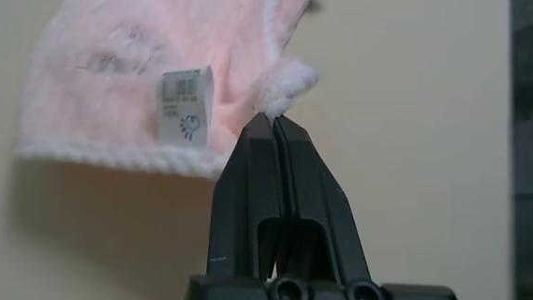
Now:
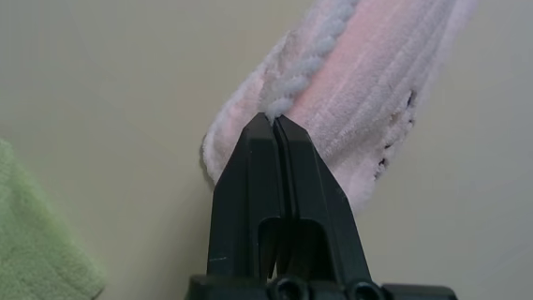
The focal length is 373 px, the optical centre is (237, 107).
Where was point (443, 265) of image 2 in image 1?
hidden
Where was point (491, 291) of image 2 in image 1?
hidden
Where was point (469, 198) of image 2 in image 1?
hidden
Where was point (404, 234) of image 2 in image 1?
hidden
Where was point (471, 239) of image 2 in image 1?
hidden
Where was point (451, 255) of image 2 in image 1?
hidden
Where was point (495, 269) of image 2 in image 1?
hidden
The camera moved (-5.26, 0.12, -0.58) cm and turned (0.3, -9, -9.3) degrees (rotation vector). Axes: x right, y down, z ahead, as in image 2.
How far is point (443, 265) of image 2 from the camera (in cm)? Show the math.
Same point in image 1: hidden, so can't triangulate
Estimated depth ~ 17.6 cm
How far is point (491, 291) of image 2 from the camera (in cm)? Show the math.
Same point in image 1: hidden, so can't triangulate
Estimated depth ~ 16.5 cm
